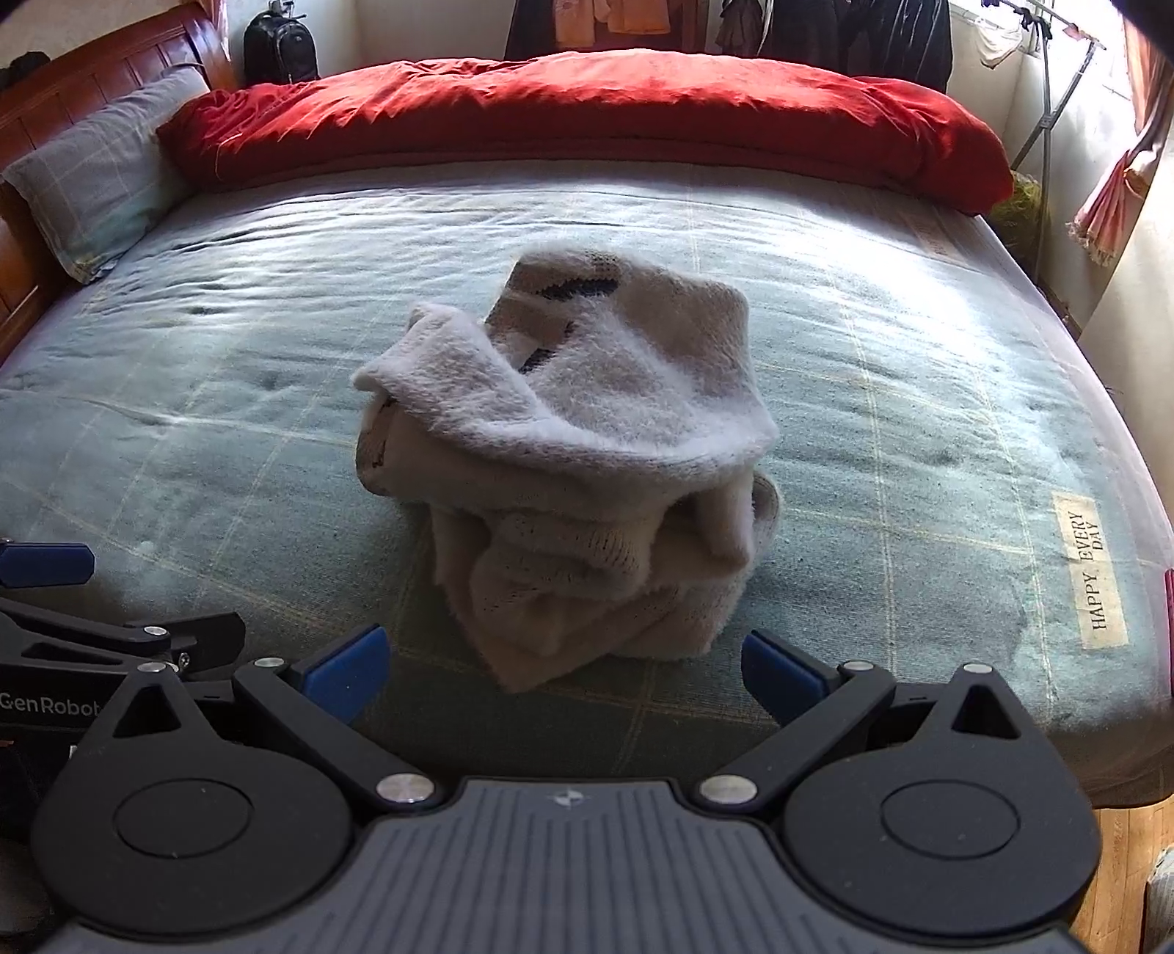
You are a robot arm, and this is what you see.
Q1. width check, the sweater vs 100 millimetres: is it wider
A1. Yes.

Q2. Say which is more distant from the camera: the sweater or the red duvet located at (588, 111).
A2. The red duvet.

